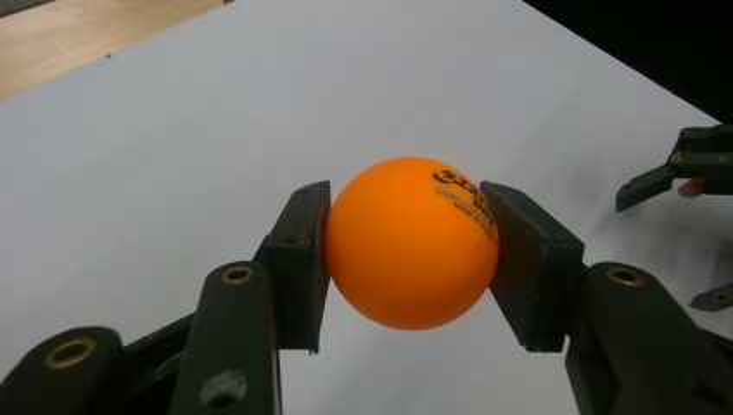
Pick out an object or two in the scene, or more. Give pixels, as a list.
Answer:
- ball (412, 241)

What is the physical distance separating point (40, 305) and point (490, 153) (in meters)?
0.311

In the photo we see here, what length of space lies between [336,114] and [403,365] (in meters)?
0.188

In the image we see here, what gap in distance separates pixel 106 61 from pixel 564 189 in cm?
37.0

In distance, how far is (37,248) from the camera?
20.6 cm

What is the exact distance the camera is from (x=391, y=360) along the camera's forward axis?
0.702 ft

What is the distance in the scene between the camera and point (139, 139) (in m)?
0.249

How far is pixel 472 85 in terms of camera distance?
34.8 cm

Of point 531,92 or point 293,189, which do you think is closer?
point 293,189

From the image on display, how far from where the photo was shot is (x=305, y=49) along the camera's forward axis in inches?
12.76

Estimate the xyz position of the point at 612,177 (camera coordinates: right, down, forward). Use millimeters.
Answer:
(217, -27, 329)

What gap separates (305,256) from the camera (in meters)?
0.073

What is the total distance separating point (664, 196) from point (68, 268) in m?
0.448

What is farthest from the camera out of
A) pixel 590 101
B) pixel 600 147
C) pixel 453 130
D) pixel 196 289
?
pixel 590 101

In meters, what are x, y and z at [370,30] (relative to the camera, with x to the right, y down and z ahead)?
(0.004, -0.169, 0.356)

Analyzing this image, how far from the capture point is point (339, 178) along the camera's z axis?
0.878 ft

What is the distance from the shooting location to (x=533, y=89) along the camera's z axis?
365 mm

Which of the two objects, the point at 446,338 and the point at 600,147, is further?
the point at 600,147
